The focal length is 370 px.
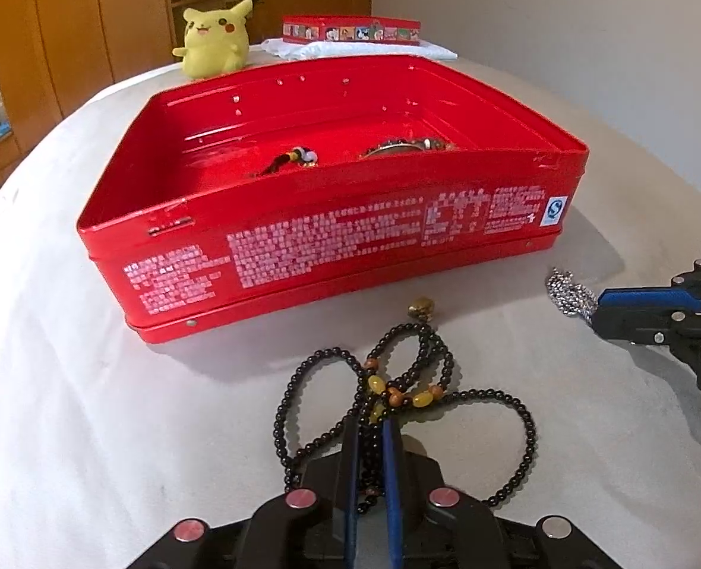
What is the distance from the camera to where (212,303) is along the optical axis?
14.9 centimetres

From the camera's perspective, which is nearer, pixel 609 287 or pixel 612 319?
pixel 612 319

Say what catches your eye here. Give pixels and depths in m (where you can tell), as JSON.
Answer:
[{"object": "red tin box", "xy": [335, 250], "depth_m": 0.152}, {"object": "yellow plush toy", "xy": [213, 40], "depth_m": 0.504}, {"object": "small red tin", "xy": [350, 31], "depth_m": 0.607}, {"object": "silver chain", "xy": [567, 292]}, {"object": "black bead necklace", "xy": [530, 435]}]

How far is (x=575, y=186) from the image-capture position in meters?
0.168

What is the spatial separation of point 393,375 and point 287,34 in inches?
33.96

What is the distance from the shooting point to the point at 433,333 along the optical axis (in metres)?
0.151

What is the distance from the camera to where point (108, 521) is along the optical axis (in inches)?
3.68

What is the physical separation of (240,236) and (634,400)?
18.3 centimetres

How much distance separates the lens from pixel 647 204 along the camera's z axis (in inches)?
10.03

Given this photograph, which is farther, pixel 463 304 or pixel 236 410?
pixel 463 304

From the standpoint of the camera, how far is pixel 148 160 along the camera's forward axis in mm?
217

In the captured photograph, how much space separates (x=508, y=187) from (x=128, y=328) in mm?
197

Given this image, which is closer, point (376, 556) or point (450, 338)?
point (376, 556)

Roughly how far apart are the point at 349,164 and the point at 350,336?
7.1 cm

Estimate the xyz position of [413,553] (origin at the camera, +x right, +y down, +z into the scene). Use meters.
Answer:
(0.012, 0.054, 0.058)

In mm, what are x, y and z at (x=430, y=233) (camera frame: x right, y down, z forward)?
(36, -24, 162)

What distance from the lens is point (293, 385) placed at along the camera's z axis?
136mm

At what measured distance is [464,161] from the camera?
14.0cm
